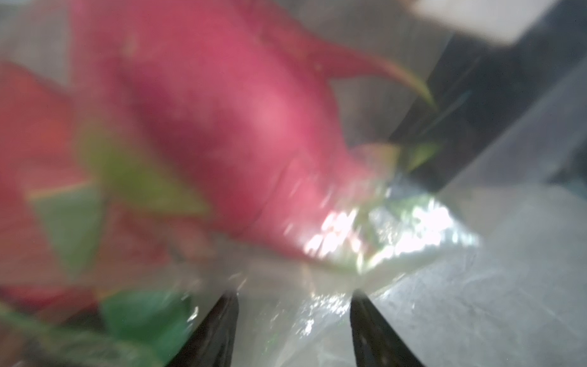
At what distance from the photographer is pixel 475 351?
0.142m

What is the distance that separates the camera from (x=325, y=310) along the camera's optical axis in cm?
15.1

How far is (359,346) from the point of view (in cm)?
8.6

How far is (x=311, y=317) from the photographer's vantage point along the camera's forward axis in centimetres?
15.1

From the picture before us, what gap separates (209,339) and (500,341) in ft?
0.613

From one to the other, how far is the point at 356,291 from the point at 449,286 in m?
0.062

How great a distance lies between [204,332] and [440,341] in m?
0.158

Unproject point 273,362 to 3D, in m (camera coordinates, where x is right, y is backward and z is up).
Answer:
(-0.014, -0.151, -0.119)

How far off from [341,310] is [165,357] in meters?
0.129

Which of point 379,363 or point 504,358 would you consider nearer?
point 379,363

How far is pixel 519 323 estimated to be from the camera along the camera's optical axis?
0.461ft

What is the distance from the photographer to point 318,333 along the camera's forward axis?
0.150 m

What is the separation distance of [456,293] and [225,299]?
0.498 ft

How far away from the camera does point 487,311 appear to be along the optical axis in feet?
0.466

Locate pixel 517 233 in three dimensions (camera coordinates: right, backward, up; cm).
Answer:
(15.1, -14.3, -3.1)

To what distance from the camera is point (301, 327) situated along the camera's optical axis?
0.151 m

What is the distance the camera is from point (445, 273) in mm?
145

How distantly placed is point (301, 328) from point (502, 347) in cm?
13.3

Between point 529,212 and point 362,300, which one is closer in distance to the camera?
point 362,300

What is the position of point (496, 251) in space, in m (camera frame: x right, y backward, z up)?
(0.137, -0.143, -0.043)

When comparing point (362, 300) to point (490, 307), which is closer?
point (362, 300)
